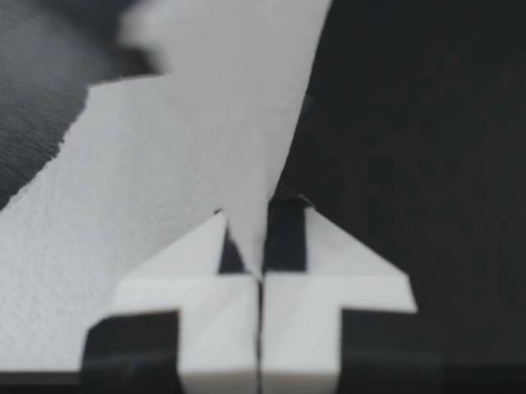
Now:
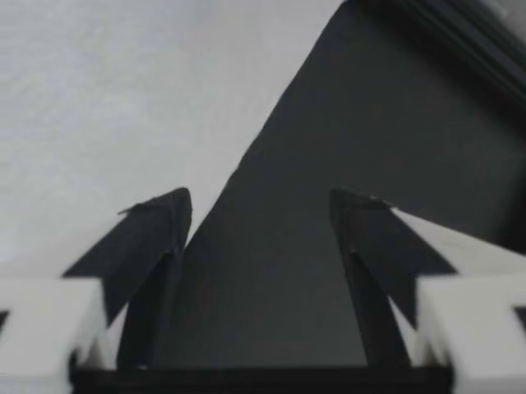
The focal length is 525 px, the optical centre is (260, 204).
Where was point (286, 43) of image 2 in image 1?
out of view
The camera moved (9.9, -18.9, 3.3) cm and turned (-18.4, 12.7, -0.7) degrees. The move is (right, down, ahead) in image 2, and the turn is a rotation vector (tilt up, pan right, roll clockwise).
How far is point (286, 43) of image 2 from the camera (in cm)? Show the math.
Match in image 1: out of view, so can't triangulate
Depth by eye ≈ 25.2 cm
